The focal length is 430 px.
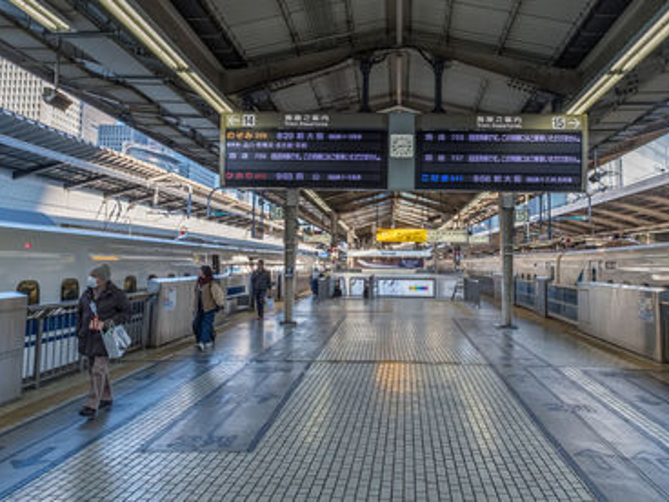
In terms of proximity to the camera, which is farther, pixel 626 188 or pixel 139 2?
pixel 626 188

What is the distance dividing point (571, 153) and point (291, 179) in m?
5.52

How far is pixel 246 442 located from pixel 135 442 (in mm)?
1107

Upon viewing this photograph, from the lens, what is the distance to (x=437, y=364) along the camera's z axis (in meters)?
7.46

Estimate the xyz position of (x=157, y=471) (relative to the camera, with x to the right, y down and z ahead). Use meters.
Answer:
(-1.51, 1.92, 3.98)

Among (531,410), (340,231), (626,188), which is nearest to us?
(531,410)

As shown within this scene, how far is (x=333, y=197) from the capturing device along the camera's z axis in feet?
70.1

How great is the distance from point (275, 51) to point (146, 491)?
7831 mm

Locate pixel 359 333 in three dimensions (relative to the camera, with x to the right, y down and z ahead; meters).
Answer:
(0.66, 2.04, 10.71)

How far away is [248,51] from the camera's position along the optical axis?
8689 mm

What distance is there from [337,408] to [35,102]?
9862 cm

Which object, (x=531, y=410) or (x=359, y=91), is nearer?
(x=531, y=410)

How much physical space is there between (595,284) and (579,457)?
7.01 meters

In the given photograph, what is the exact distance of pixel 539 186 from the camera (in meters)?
8.04

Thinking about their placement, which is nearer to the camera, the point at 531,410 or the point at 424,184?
the point at 531,410

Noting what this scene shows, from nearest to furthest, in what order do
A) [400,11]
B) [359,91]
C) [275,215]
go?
[400,11]
[359,91]
[275,215]

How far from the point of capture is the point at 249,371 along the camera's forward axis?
287 inches

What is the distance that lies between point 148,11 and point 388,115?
14.3 feet

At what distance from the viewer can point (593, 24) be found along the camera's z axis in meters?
6.89

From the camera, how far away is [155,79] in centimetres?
773

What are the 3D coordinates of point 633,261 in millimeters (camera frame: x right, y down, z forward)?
(7618, 258, 10239)

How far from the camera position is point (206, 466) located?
4019 millimetres

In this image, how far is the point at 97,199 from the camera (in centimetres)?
2034
